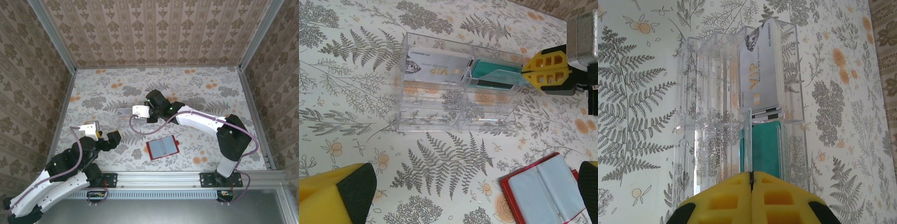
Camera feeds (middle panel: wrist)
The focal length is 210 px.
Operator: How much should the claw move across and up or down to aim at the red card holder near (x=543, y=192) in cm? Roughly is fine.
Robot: 11 centimeters right and 22 centimeters down, then it's aligned.
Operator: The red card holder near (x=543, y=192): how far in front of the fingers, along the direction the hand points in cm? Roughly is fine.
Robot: Something like 17 centimeters.
